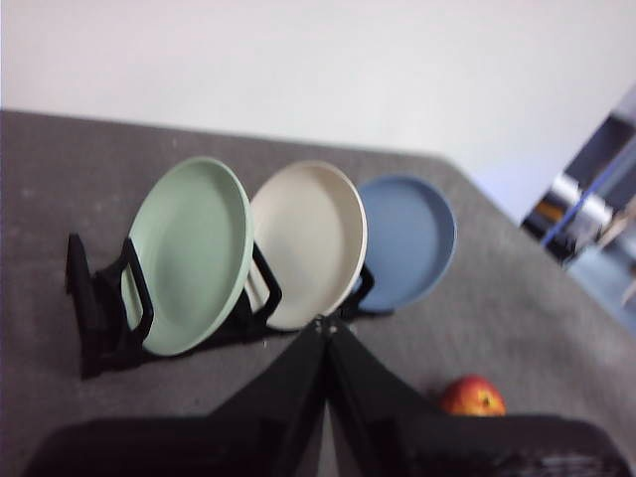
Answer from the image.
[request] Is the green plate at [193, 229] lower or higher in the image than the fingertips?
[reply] higher
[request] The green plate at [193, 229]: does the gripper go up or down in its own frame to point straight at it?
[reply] down
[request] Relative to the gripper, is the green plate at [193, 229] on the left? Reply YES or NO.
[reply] YES
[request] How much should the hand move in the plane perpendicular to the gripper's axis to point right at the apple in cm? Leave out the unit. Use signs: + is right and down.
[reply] (16, 27)
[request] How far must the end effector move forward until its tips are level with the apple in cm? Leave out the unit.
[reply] 30
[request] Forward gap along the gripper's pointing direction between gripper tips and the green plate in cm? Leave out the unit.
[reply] 34
